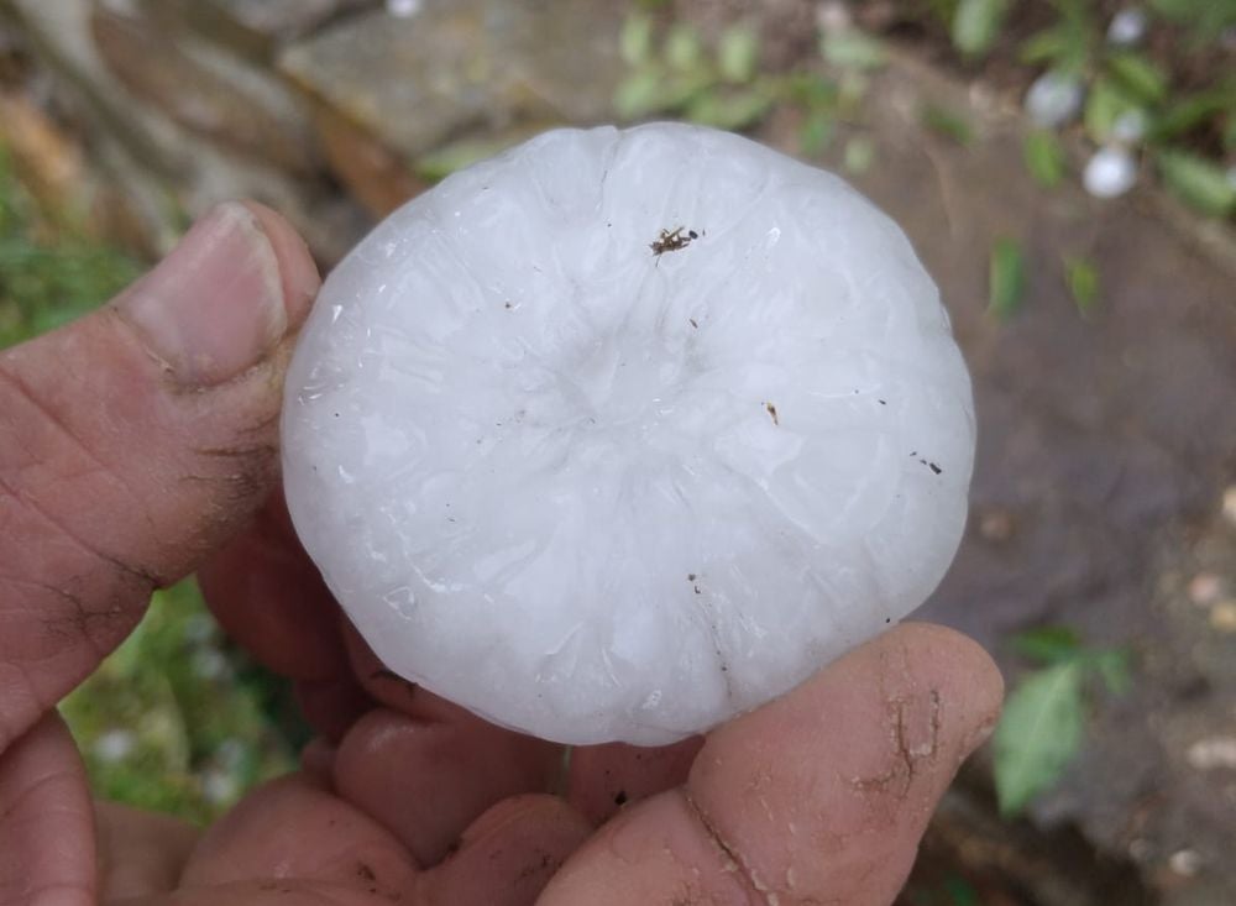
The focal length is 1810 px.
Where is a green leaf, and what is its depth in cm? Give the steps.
Pixel: (1037, 734)
Opposite edges: (1006, 816), (1067, 661)
Size in the image = √((1067 - 1006)² + (816 - 661)²) = 167 px
True size ≈ 3.6 cm
Depth = focal length × true size / size in the image = 1810 × 3.6 / 167 = 39.0 cm
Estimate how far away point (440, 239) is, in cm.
29.7
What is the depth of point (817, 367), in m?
0.287
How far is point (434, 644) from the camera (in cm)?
28.4
